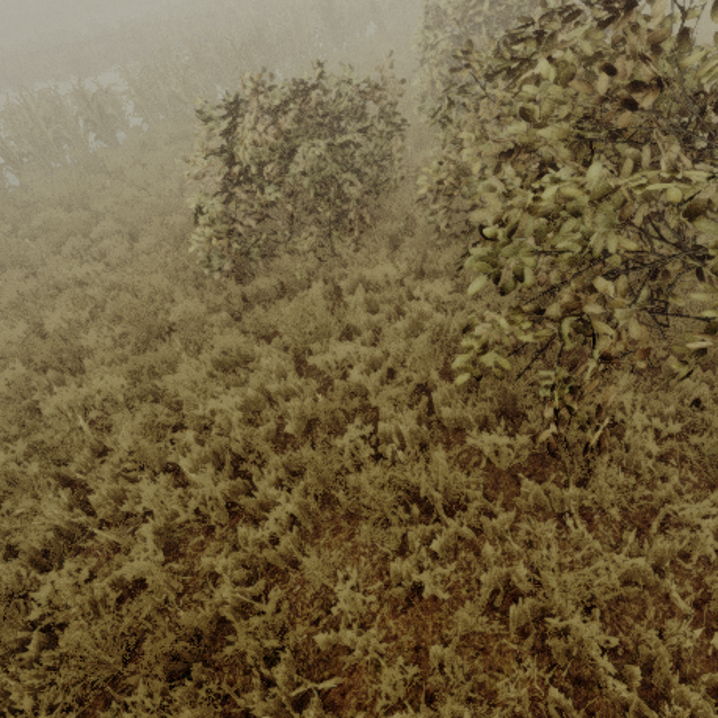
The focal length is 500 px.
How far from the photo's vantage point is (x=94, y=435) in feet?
19.9

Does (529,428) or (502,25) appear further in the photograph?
(502,25)

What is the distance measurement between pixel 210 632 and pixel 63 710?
3.78 ft

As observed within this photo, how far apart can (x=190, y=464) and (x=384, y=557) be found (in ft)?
7.13

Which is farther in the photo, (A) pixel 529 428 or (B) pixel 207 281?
(B) pixel 207 281

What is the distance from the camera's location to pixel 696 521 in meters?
3.59

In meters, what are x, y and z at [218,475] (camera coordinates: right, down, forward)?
(-1.29, 1.06, 5.00)

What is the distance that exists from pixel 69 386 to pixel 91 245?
15.0 ft

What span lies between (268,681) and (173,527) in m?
1.75

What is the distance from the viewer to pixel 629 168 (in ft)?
10.3

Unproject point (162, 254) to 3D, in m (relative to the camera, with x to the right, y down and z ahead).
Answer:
(-3.01, -1.65, 7.95)

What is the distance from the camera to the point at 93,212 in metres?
10.6

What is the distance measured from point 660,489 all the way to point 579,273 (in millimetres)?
2006

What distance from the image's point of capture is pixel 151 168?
11.3 meters

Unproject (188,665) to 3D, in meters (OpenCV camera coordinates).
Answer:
(-1.25, 2.27, 4.20)

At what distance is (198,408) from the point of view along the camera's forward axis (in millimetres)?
5874

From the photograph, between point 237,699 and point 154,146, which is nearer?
point 237,699

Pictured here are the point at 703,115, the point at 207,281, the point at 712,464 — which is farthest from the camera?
the point at 207,281

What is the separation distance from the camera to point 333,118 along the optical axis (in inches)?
266

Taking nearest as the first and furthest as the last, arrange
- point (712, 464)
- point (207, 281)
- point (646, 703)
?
point (646, 703) < point (712, 464) < point (207, 281)

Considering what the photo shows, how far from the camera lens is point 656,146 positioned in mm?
3410

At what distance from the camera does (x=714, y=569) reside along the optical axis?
364cm
